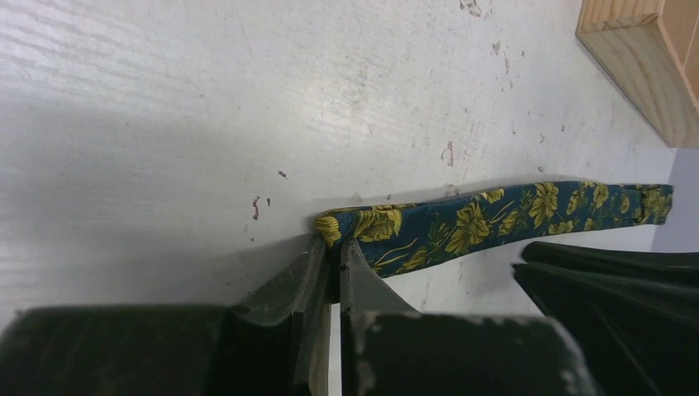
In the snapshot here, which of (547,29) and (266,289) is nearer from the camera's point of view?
(266,289)

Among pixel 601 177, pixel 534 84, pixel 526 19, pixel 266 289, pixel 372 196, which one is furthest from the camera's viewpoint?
pixel 601 177

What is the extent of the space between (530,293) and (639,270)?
0.055 m

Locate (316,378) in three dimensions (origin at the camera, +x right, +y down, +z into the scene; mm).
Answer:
(-8, 45, 91)

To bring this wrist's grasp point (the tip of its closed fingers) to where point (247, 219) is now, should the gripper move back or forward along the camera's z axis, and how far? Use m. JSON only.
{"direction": "back", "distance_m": 0.019}

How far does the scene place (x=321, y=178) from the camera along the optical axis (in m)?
0.148

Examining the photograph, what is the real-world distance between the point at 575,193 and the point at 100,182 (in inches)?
12.37

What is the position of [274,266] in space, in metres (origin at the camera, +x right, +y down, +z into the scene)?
(-0.029, 0.025, 0.142)

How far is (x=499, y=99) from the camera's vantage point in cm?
22.1

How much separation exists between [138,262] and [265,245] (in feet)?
0.142

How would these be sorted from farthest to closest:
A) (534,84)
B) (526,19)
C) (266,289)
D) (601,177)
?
1. (601,177)
2. (534,84)
3. (526,19)
4. (266,289)

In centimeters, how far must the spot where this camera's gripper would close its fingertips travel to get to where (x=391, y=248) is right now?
3.1

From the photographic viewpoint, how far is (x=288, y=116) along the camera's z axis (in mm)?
133

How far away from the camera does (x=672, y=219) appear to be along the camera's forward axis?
2.042 ft

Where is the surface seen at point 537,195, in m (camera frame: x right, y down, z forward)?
(0.131, -0.005, 0.245)

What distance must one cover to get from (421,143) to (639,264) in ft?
0.428

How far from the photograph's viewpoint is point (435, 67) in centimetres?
17.9

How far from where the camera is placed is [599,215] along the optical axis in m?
0.329

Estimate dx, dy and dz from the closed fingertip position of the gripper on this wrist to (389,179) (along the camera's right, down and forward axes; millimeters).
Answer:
(26, -28, 24)

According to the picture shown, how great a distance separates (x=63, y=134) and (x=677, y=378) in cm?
25.1

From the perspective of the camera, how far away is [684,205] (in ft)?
2.011

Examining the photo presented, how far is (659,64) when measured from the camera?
29.0cm

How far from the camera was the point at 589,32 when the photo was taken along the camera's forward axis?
264mm

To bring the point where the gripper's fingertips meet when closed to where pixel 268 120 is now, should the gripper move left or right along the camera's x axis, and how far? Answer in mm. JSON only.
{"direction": "left", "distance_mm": 23}

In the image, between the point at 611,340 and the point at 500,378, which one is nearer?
the point at 500,378

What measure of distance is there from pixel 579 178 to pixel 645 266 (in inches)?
6.81

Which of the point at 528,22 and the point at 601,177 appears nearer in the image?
the point at 528,22
